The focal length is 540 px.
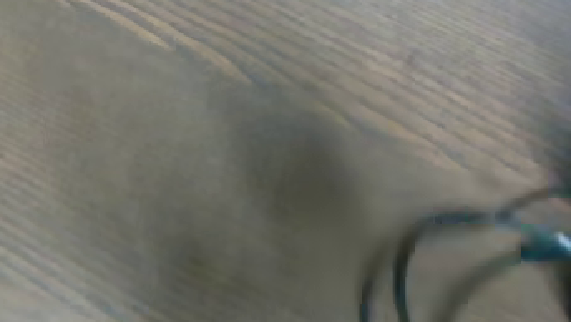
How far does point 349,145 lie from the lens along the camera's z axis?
1.196 feet

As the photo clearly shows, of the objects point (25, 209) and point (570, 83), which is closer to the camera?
point (25, 209)

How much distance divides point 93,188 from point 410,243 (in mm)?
197

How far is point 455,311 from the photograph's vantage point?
1.094ft

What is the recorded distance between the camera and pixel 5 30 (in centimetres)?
34.2

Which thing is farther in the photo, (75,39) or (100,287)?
(75,39)

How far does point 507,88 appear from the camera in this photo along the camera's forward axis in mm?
415

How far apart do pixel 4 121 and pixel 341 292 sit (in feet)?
0.755

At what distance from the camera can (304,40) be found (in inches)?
15.48

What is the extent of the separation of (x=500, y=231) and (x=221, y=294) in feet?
0.603

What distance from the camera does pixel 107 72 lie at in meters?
0.346

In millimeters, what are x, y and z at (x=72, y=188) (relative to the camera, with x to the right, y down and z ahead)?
(-128, 16, 308)

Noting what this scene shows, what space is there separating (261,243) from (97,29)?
0.605 feet

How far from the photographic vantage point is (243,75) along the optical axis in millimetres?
369

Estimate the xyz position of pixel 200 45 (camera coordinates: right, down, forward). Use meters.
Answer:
(-0.060, -0.080, 0.371)

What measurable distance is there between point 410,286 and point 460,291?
31mm

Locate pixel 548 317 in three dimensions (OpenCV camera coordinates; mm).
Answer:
(156, 95, 346)

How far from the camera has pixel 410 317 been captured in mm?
325

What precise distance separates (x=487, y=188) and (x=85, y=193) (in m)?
0.258

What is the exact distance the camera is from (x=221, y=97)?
0.358 metres

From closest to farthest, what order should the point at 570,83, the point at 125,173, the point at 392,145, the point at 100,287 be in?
the point at 100,287 → the point at 125,173 → the point at 392,145 → the point at 570,83

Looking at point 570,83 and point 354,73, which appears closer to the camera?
point 354,73

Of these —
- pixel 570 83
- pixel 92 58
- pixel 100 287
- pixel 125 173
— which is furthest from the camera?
pixel 570 83
